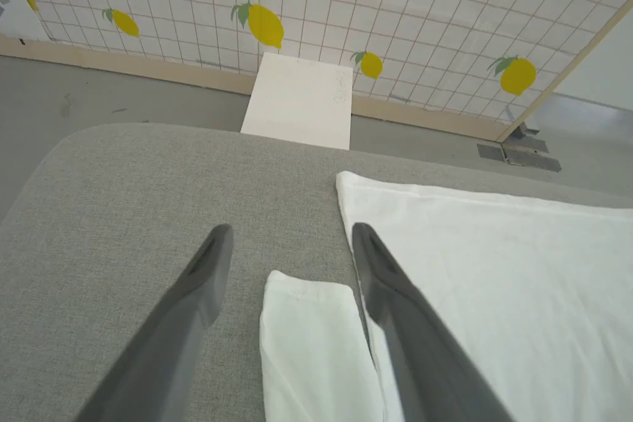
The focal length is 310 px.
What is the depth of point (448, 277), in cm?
25.0
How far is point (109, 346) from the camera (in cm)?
20.8
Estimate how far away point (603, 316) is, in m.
0.24
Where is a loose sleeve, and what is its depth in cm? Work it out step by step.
Location: (306, 298)
Endpoints: (261, 358), (370, 358)
Apparent span = 370 - 261 = 109 px
Real span ≈ 7.6 cm
Distance = focal length · real span / apparent span = 310 · 7.6 / 109 = 21.6 cm
